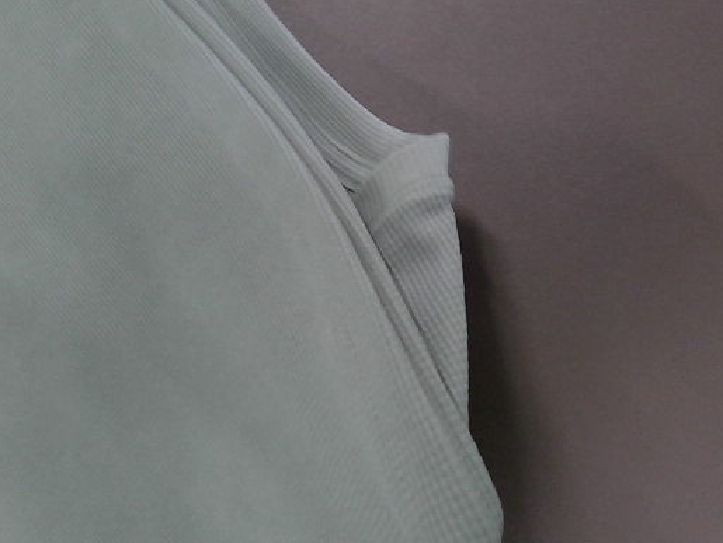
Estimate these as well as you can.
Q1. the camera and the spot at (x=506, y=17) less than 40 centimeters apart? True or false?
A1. True.

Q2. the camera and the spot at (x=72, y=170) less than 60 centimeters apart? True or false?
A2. True.

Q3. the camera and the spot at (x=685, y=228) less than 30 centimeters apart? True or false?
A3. True.

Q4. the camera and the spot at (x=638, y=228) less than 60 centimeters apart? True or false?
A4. True.

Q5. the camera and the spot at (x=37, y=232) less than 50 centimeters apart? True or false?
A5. True.

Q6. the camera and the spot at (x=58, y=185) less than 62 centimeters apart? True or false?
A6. True.

